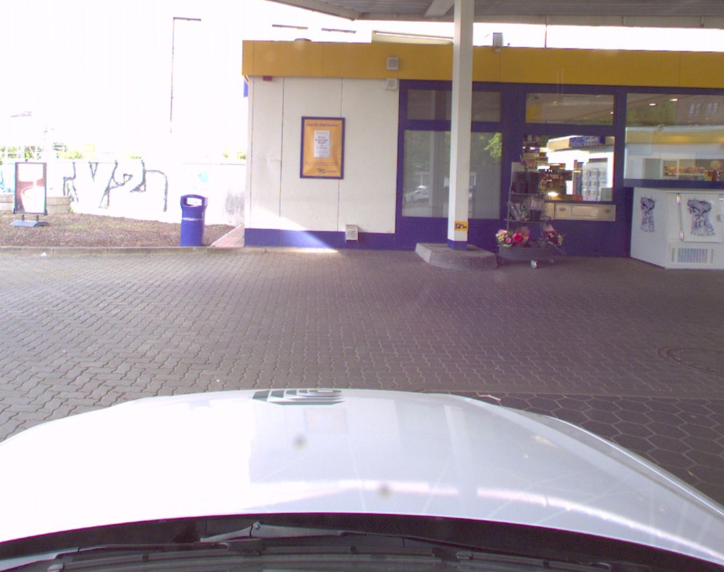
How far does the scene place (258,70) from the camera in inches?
339

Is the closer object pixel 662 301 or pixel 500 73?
pixel 662 301

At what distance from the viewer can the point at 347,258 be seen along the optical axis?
8.80m

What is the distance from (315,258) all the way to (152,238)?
3.72 metres

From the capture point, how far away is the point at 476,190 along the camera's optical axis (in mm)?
9549

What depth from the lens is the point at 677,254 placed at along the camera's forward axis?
904cm

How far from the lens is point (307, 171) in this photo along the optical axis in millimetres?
9104

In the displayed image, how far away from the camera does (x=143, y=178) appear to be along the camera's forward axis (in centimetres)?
1539

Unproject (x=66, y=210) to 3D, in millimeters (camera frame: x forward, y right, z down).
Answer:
(17374, -10192, -2451)

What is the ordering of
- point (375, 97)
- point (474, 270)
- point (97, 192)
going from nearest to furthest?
point (474, 270) → point (375, 97) → point (97, 192)

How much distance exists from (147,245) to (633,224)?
8457 mm

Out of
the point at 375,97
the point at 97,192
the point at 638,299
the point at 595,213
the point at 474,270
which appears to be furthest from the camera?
the point at 97,192

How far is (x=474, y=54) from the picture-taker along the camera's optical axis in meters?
8.97

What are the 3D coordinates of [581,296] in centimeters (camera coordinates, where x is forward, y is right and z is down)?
(708, 259, 7)

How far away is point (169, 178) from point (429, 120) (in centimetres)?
869

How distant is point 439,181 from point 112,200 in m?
11.5

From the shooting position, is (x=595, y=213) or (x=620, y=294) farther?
(x=595, y=213)

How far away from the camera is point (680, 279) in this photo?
8.22 m

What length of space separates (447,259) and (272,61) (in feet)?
14.2

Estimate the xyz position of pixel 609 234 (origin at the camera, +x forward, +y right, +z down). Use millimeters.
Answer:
(9888, 4148, -933)

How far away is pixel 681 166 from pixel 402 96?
901 centimetres

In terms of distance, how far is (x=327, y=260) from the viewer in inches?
337

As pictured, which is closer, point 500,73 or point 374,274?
point 374,274
